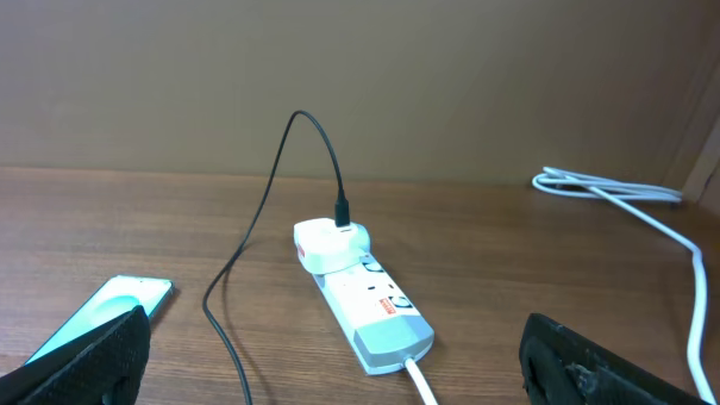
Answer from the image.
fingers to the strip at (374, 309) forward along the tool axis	7.4 inches
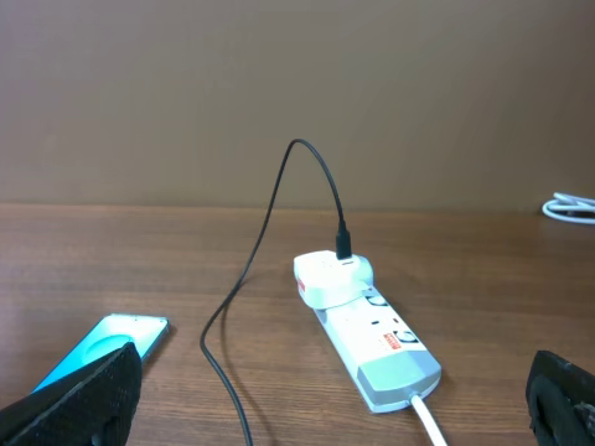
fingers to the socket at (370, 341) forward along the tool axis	7.5 inches
